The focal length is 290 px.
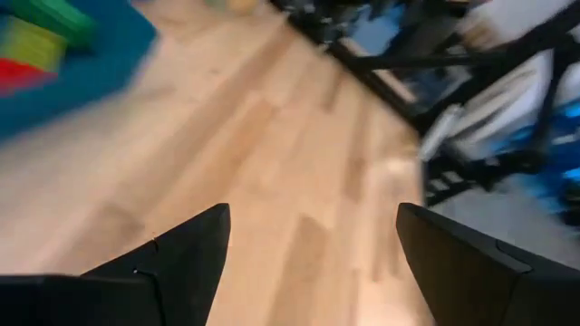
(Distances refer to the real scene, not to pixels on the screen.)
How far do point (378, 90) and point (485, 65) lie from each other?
0.217 metres

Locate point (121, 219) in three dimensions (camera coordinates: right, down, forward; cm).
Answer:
(-13.8, 4.4, 23.7)

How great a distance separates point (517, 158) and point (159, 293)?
87.4cm

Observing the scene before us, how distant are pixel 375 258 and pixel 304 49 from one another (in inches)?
17.10

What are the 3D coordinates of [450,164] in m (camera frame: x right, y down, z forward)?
(0.412, -0.004, 0.756)

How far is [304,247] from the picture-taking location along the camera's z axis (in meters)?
0.331

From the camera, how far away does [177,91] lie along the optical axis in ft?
1.132

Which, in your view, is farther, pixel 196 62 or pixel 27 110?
pixel 196 62

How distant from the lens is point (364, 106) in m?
0.631

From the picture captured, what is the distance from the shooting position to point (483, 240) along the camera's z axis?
75mm

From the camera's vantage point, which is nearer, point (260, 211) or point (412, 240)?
point (412, 240)

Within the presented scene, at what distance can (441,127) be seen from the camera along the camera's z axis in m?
0.661

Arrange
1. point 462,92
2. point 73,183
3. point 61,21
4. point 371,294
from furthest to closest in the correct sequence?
point 462,92
point 371,294
point 61,21
point 73,183

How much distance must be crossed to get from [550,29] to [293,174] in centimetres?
55.3

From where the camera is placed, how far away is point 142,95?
1.031ft

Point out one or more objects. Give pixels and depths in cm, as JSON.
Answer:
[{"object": "bricks", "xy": [32, 41], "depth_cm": 25.9}]

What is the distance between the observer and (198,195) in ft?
0.951

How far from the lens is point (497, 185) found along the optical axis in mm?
771
